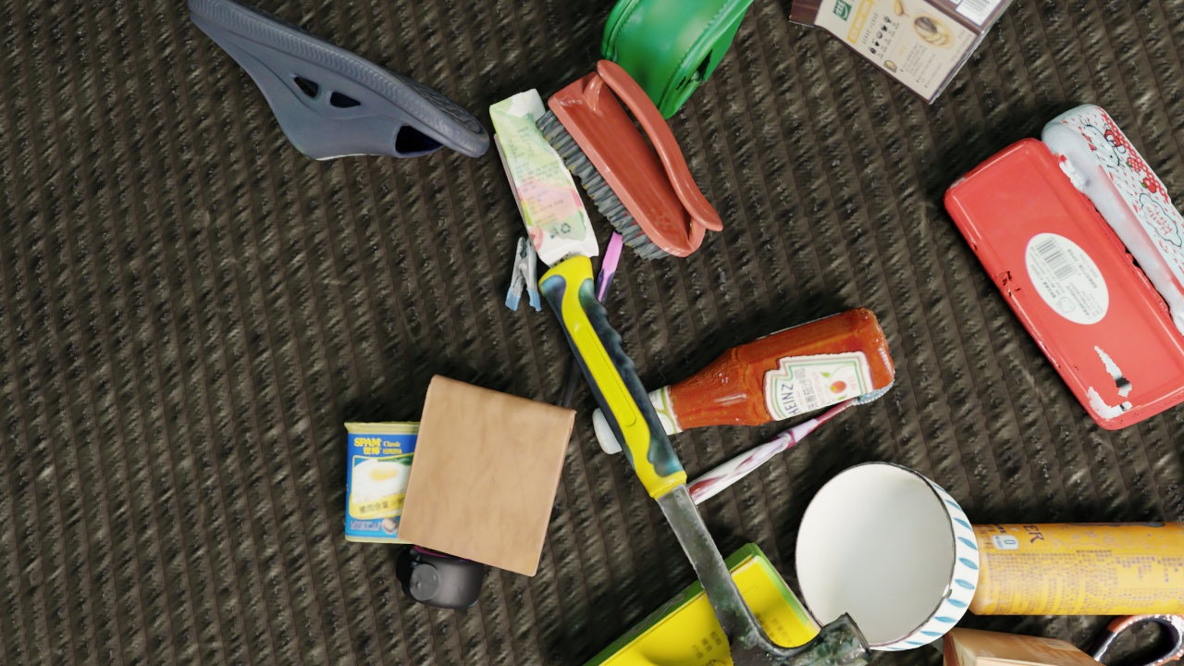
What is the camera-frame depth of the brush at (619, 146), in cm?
59.6
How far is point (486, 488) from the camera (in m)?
0.558
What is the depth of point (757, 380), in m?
0.561
